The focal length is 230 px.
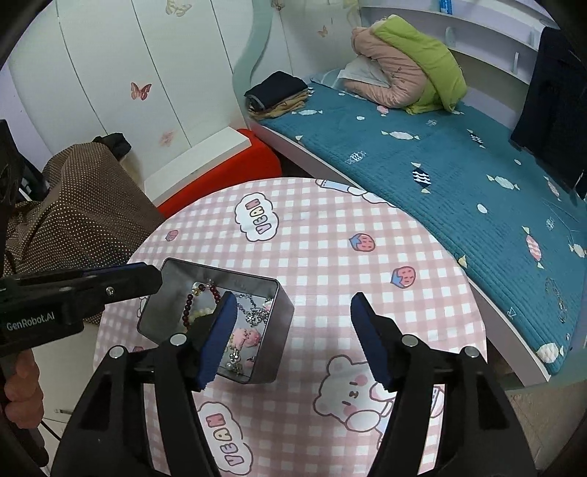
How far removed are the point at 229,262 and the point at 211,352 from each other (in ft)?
0.724

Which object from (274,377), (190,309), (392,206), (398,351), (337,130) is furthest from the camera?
(337,130)

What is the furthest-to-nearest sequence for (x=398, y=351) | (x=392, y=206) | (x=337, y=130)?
(x=337, y=130), (x=392, y=206), (x=398, y=351)

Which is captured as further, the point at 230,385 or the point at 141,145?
the point at 141,145

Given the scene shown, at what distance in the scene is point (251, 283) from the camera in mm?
216

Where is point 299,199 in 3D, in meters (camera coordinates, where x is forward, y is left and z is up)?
(0.328, -0.009, 0.057)

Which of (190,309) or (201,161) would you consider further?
(201,161)

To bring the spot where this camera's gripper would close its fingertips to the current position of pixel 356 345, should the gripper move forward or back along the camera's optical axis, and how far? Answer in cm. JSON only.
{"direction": "forward", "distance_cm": 7.5}

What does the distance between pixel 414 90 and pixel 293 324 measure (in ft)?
3.861

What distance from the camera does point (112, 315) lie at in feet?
0.905

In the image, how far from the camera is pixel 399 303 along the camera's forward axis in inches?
8.56

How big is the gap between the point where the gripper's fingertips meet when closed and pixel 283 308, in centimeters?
7.3

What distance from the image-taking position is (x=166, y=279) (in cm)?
22.7

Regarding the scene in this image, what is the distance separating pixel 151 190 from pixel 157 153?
250 mm

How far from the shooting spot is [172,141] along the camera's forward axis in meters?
1.100

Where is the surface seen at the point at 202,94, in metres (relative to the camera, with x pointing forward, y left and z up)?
(1.017, 0.511, 0.818)

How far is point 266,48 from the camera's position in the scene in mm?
994

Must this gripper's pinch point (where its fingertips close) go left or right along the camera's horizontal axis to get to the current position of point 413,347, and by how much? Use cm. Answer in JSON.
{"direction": "right", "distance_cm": 4.3}

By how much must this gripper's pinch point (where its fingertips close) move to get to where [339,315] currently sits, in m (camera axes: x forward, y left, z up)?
(0.097, -0.048, -0.044)

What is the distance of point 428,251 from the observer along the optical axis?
0.242 m

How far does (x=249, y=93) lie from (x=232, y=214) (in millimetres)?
1055

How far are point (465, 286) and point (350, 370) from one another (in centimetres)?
16.5

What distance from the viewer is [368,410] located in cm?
16.3

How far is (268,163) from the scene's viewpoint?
1.187 m

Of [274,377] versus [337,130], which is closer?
[274,377]

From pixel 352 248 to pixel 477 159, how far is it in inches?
34.95

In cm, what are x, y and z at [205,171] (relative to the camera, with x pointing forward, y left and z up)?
(104.7, 44.0, 33.6)
